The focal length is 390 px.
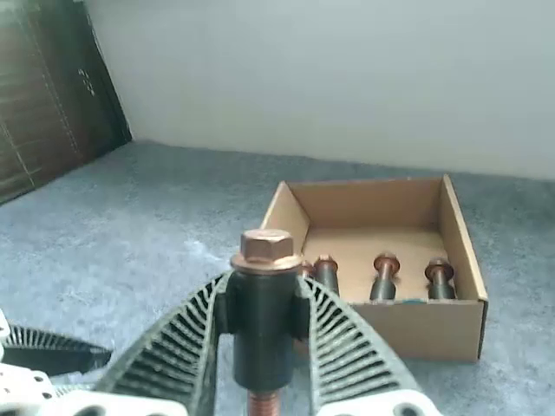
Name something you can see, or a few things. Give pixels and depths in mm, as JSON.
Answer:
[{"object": "dark sleeve", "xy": [262, 334], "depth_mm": 112}, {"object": "bolt", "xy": [264, 246], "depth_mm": 109}]

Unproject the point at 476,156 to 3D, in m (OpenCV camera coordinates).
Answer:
(0.210, -0.058, 0.436)

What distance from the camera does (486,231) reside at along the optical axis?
35.1cm

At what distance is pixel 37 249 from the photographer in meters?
0.466

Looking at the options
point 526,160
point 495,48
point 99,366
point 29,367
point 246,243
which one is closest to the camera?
point 246,243

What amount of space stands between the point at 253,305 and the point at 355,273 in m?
0.231

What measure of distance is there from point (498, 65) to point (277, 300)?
37.8cm

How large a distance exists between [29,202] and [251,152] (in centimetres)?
34.5

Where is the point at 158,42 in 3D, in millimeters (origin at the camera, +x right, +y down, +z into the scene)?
(-199, -254, 603)

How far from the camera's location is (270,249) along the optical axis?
10.9cm

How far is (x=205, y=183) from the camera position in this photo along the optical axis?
0.547 m

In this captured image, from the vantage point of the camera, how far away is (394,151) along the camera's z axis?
0.486 m

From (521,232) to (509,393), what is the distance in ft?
0.542

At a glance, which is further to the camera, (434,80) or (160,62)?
(160,62)

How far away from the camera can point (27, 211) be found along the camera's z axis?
0.567 metres

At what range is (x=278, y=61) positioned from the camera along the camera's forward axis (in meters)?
0.507

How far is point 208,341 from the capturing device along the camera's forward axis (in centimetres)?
9.3
